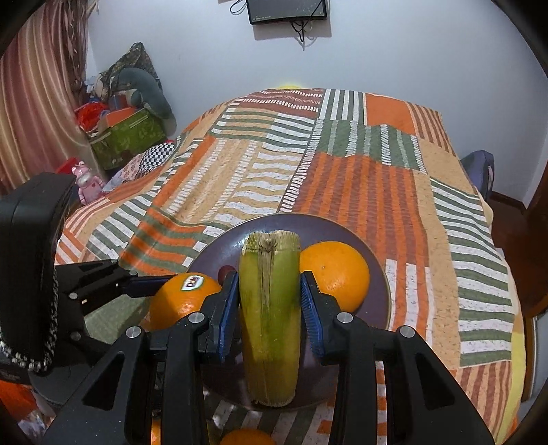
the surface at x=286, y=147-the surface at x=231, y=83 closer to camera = the surface at x=286, y=147
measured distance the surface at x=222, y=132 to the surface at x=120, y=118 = 119 cm
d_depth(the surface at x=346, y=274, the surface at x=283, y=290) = 4 cm
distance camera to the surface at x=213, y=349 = 6 cm
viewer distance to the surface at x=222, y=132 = 39 cm
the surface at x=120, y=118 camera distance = 100 cm
